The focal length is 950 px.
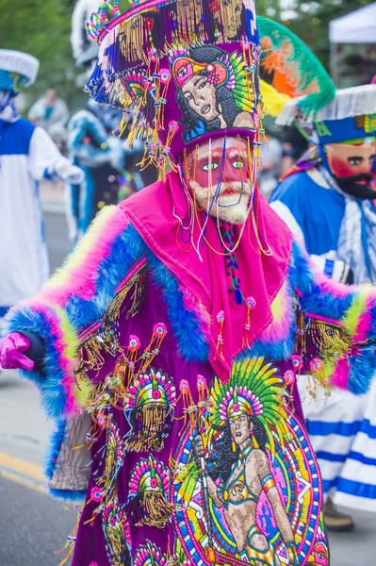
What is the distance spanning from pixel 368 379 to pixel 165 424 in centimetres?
74

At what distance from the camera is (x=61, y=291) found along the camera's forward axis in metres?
2.64

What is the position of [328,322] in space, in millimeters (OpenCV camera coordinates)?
(453, 126, 3082)

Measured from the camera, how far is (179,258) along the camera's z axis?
2.77m

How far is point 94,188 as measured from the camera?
7832mm

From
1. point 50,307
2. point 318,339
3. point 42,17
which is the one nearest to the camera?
point 50,307

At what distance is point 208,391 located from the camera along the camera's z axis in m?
2.79

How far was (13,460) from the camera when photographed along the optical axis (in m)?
5.04

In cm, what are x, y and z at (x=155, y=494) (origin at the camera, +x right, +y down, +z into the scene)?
(-9, 62, 279)

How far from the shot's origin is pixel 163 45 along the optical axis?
2.77 metres

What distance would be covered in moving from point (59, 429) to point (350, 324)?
98 cm

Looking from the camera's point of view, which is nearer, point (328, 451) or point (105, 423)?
point (105, 423)

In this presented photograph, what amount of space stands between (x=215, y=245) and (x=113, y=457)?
28.0 inches

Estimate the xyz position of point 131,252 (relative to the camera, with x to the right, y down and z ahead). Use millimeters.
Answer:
(-163, -89, 2758)

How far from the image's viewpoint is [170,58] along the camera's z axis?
2775mm

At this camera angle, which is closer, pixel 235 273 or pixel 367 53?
pixel 235 273

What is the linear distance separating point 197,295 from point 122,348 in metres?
0.29

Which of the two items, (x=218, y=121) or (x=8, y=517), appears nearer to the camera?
(x=218, y=121)

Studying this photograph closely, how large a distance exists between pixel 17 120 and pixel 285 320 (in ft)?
12.4

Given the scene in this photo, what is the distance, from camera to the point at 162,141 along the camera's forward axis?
287 centimetres

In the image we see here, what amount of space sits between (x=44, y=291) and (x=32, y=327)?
0.46 ft

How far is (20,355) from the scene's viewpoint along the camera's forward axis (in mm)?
2457

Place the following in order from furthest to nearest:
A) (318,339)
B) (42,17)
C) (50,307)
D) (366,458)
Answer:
(42,17) → (366,458) → (318,339) → (50,307)
